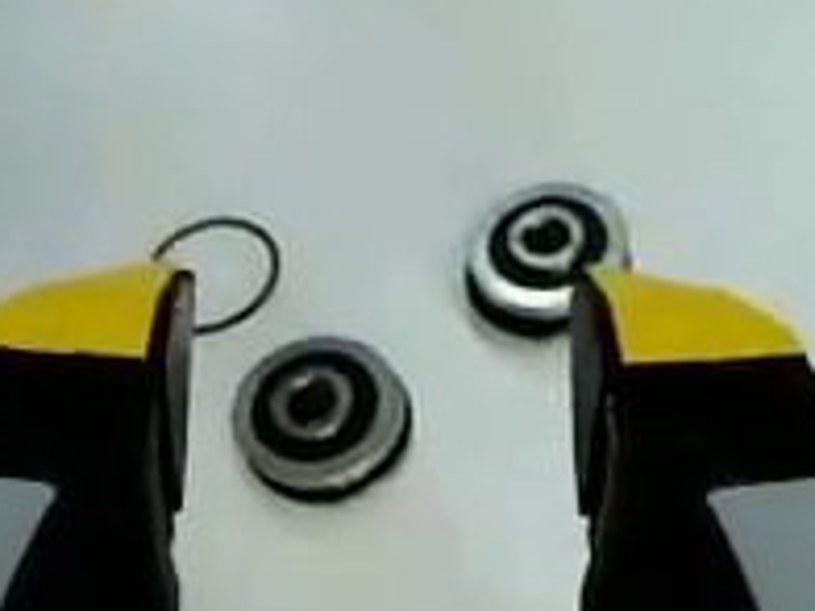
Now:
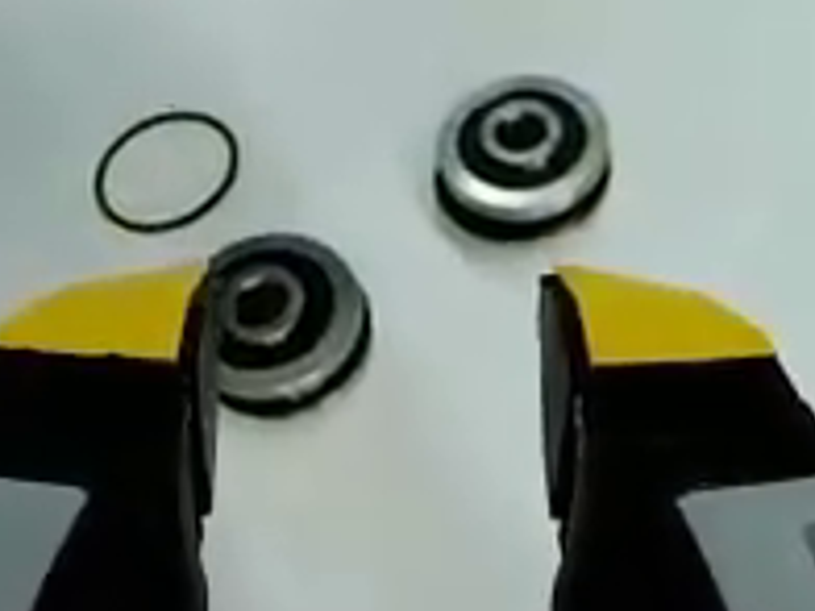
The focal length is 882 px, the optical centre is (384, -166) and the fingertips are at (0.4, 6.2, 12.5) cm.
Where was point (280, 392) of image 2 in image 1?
[328, 482]
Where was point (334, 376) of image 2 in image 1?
[377, 468]
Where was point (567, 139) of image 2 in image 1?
[589, 242]
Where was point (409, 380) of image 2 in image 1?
[447, 472]
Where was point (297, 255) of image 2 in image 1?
[342, 357]
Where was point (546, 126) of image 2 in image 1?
[569, 230]
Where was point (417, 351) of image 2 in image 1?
[454, 444]
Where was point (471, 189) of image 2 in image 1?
[501, 290]
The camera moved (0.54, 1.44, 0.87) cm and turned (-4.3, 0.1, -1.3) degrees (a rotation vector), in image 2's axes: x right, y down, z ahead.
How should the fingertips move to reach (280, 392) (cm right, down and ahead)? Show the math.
In image 1: (328, 482)
Lens distortion: large, but it mostly cancels out here
Corrected for the turn = (328, 482) rotated by (4.3, -0.1, 1.3) degrees = (316, 384)
Disparity in x = 316 - 280 = 36 px
Pixels from centre = 316 - 384 = -68 px
Depth = (focal length * move right - pixels from centre * move ahead) / disparity = (882 * 0.54 - (-68) * 0.87) / 36 = (476.28 - (-59.16)) / 36 = 535.44 / 36 = 14.9 cm
Right of the camera ≈ -2.1 cm
Down from the camera ≈ 11.1 cm
Offset = (right, down, depth) - fingertips = (-2.1, 11.1, 14.9) - (0.4, 6.2, 12.5) = (-2.5, 4.9, 2.4) cm
If I closed now, would that point be between the fingertips? no
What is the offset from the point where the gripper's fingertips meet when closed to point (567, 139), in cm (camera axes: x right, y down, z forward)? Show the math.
In image 1: (589, 242)
Lens distortion: too large to triangulate
Depth ≈ 19.4 cm
Right of the camera ≈ 4.3 cm
Down from the camera ≈ 7.1 cm
Offset = (right, down, depth) - fingertips = (4.3, 7.1, 19.4) - (0.4, 6.2, 12.5) = (3.9, 0.9, 6.9) cm
If I closed now, would that point be between the fingertips? no
